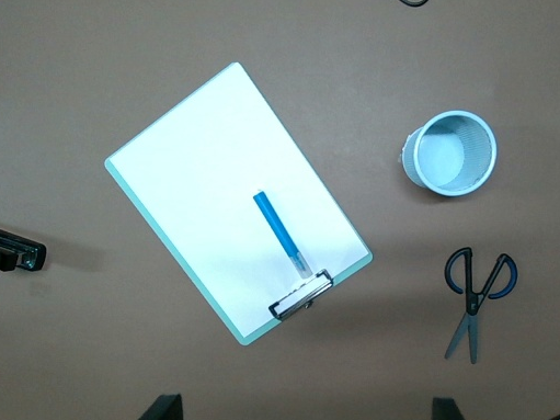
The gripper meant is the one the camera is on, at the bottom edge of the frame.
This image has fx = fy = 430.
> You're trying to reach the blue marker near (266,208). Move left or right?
left
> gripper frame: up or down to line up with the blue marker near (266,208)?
up
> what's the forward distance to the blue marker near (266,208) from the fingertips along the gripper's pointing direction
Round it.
40 cm
